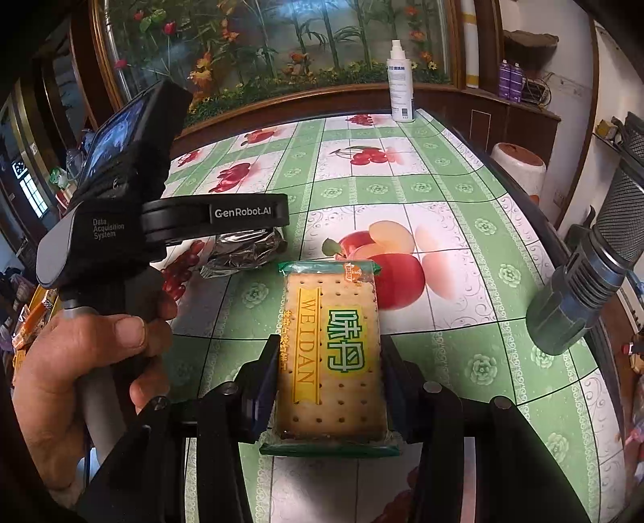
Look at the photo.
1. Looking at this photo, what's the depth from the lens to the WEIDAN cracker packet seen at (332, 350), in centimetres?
10.5
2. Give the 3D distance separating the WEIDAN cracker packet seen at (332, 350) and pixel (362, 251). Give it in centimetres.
10.5
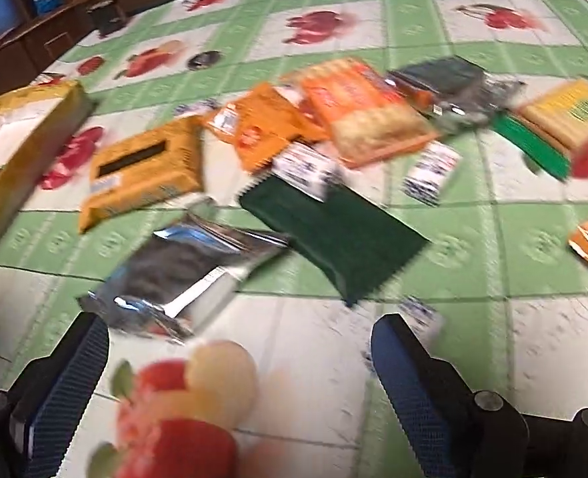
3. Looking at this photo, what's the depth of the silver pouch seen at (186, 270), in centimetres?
19.0
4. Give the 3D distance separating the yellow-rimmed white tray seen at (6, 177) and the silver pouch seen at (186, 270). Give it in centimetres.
21.7
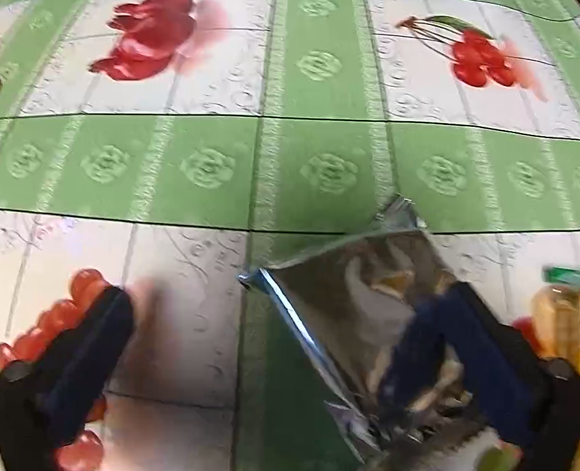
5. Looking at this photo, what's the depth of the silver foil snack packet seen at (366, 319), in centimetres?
11.1
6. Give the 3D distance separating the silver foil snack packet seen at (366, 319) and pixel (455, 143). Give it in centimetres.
10.5
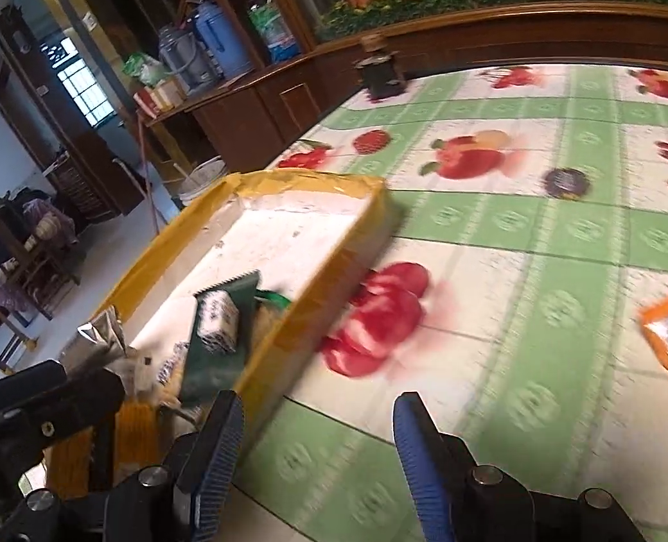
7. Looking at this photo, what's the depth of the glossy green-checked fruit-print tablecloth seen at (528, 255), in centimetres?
21.7
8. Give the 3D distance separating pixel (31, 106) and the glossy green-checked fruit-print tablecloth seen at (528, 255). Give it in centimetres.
495.1
